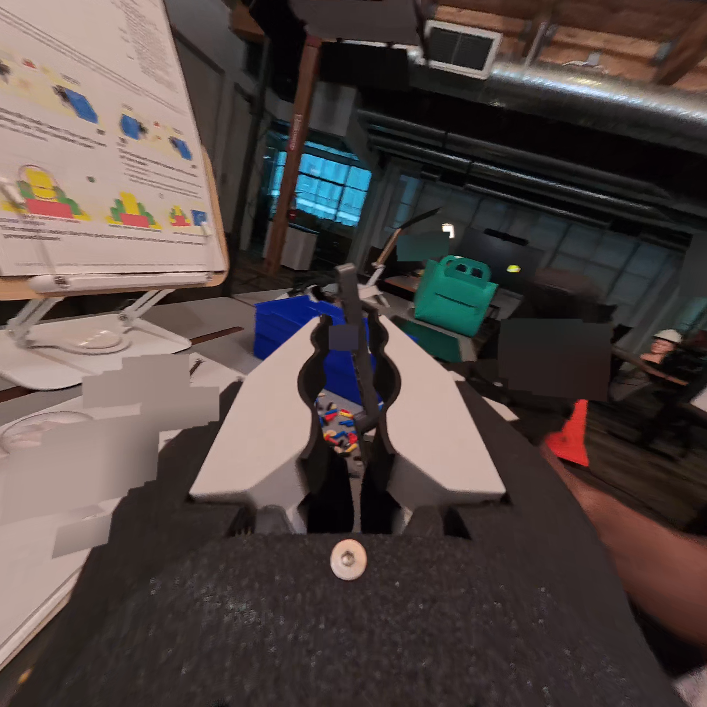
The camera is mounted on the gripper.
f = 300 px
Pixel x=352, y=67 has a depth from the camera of 702 mm.
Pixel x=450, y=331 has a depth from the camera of 1392 mm.
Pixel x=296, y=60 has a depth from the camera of 4285 mm.
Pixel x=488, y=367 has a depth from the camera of 247 mm.
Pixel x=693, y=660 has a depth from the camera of 248 mm.
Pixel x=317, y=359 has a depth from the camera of 106 mm.
